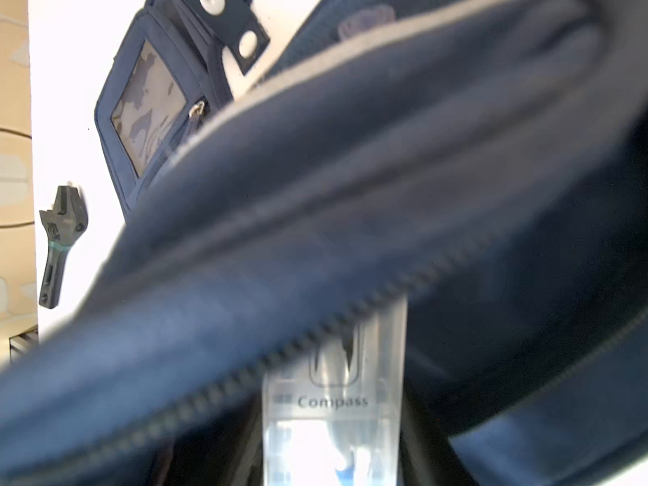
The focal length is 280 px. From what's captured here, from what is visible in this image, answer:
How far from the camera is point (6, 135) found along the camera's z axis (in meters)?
0.43

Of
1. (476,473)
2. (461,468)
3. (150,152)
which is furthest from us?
(150,152)

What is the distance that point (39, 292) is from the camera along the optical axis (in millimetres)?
442

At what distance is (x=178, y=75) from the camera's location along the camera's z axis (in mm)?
268

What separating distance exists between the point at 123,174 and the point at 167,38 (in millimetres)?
155

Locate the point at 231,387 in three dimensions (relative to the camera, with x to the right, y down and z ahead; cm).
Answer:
(-3.1, 4.5, 9.4)

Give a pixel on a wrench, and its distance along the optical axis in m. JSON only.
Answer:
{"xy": [57, 248], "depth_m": 0.394}

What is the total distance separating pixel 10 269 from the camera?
469 mm

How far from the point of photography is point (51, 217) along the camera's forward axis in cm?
38.6

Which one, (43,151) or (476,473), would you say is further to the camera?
(43,151)

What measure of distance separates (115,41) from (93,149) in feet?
0.41

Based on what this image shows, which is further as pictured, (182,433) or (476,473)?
(476,473)

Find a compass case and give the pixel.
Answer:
[334,403]

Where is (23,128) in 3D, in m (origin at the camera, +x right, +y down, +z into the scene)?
(-0.473, -0.168, 0.443)

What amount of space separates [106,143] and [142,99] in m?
0.08

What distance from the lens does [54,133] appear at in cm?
38.4

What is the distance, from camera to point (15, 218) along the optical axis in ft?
1.51

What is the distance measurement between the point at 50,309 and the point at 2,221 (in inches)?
6.34

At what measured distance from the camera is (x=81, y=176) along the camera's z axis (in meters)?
0.37
